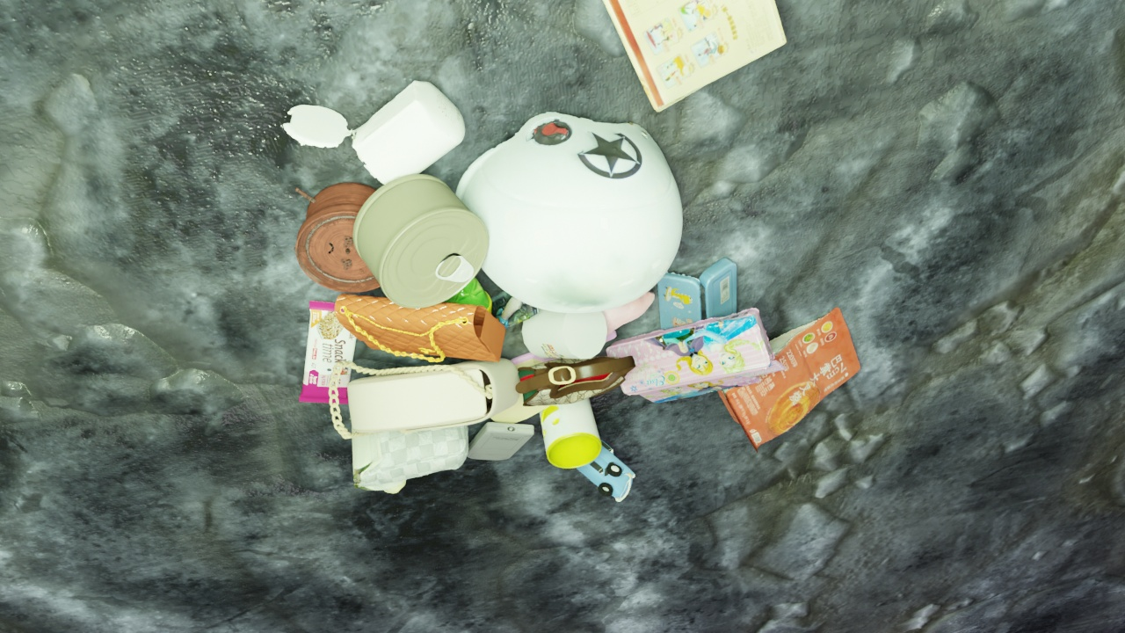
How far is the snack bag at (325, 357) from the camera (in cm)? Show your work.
Edge pixels: (334, 302), (323, 403)
Physical size ≈ 13.8 cm
Size in the image = sqrt((334 - 323)^2 + (403 - 302)^2) = 102 px
Focal length ≈ 810 px
Distance from the camera = focal length * physical size / size in the image = 810 * 13.8 / 102 = 109.6 cm
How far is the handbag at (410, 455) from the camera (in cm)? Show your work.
Edge pixels: (352, 464), (467, 455)
Physical size ≈ 17.1 cm
Size in the image = sqrt((467 - 352)^2 + (464 - 455)^2) = 115 px
Distance from the camera = focal length * physical size / size in the image = 810 * 17.1 / 115 = 120.4 cm
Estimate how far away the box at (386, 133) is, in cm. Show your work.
Edge pixels: (298, 143), (459, 109)
Physical size ≈ 17.1 cm
Size in the image = sqrt((459 - 298)^2 + (143 - 109)^2) = 165 px
Distance from the camera = focal length * physical size / size in the image = 810 * 17.1 / 165 = 83.9 cm
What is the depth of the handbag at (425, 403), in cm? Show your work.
Edge pixels: (331, 406), (519, 400)
Physical size ≈ 24.7 cm
Size in the image = sqrt((519 - 331)^2 + (406 - 400)^2) = 188 px
Distance from the camera = focal length * physical size / size in the image = 810 * 24.7 / 188 = 106.4 cm
